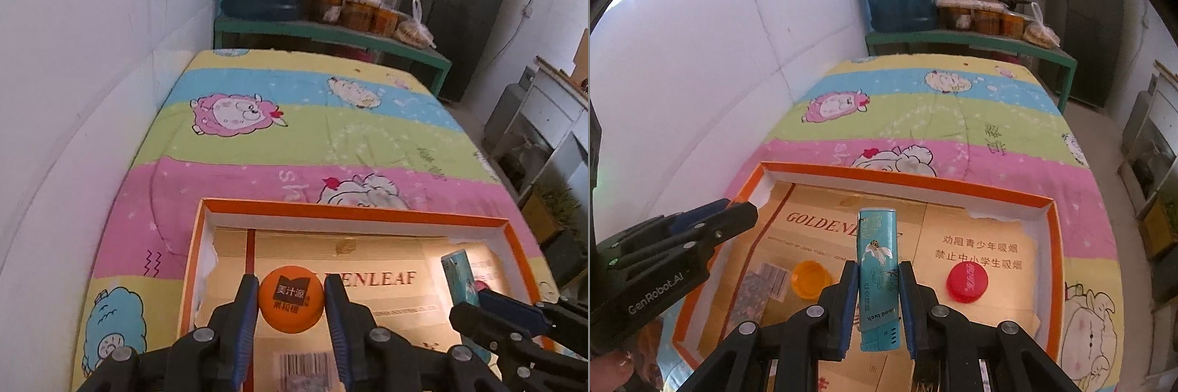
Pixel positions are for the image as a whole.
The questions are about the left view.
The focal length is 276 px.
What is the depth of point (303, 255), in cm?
20.4
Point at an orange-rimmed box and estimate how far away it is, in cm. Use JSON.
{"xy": [341, 212], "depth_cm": 20.5}
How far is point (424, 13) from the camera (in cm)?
131.2
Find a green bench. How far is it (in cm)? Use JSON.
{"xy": [328, 38], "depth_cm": 71.1}
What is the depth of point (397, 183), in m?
0.279
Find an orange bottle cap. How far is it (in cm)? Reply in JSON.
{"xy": [292, 302], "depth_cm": 11.2}
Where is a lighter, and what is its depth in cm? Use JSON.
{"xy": [460, 277], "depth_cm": 14.0}
